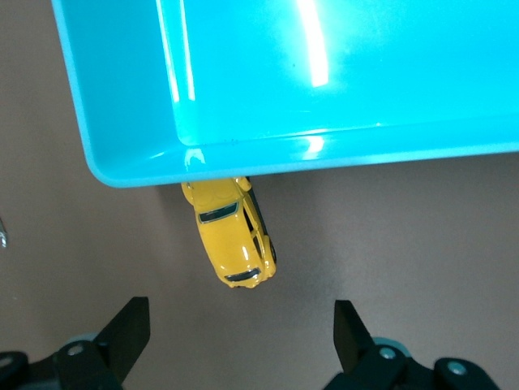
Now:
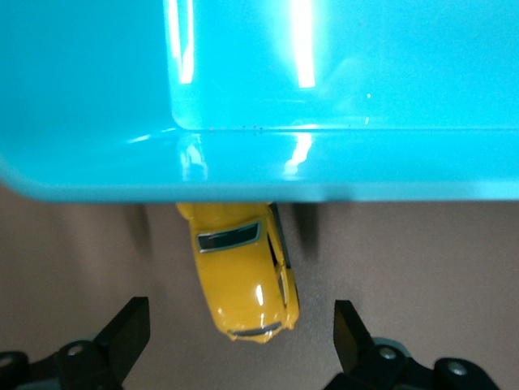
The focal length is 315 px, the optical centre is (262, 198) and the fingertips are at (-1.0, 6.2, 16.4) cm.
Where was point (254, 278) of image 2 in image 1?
[238, 240]
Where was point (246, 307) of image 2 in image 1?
[237, 261]
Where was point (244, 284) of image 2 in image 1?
[233, 245]
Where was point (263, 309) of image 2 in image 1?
[249, 262]
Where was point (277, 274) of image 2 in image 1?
[252, 235]
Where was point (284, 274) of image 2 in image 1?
[258, 236]
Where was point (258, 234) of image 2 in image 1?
[236, 209]
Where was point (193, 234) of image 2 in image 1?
[196, 213]
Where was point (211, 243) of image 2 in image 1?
[208, 217]
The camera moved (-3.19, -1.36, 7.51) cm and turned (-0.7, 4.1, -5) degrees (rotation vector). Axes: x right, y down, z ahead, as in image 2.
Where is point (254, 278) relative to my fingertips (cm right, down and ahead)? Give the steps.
In image 1: (238, 240)
Lens distortion: small
Without the rotation = (238, 240) rotated by (0.7, -4.1, 5) degrees = (212, 233)
Disparity in y = 233 - 278 = -45 px
Pixels from centre = 233 - 198 = 35 px
Depth = (focal length * move down - pixels from centre * move ahead) / disparity = (315 * (-1.36) - 35 * 7.51) / (-45) = (-428.4 - 262.85) / (-45) = -691.25 / (-45) = 15.4 cm
Right of the camera = (x - centre x) * depth / focal length = (254 - 262) * 15.4 / 315 = -0.4 cm
Down from the camera = (y - centre y) * depth / focal length = (278 - 198) * 15.4 / 315 = 3.9 cm
From the fingertips = (right, down, depth) - fingertips = (-0.4, 3.9, 15.4) - (-1.0, 6.2, 16.4) = (0.6, -2.3, -1.0) cm
Would the fingertips close on that exact spot? no
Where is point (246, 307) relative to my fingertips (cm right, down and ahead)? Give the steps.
In image 1: (237, 261)
Lens distortion: small
Without the rotation = (237, 261) rotated by (0.7, -4.1, 5) degrees = (209, 254)
Disparity in y = 254 - 307 = -53 px
Pixels from centre = 254 - 198 = 56 px
Depth = (focal length * move down - pixels from centre * move ahead) / disparity = (315 * (-1.36) - 56 * 7.51) / (-53) = (-428.4 - 420.56) / (-53) = -848.96 / (-53) = 16.0 cm
Right of the camera = (x - centre x) * depth / focal length = (246 - 262) * 16.0 / 315 = -0.8 cm
Down from the camera = (y - centre y) * depth / focal length = (307 - 198) * 16.0 / 315 = 5.5 cm
From the fingertips = (right, down, depth) - fingertips = (-0.8, 5.5, 16.0) - (-1.0, 6.2, 16.4) = (0.2, -0.7, -0.4) cm
Would the fingertips close on that exact spot? yes
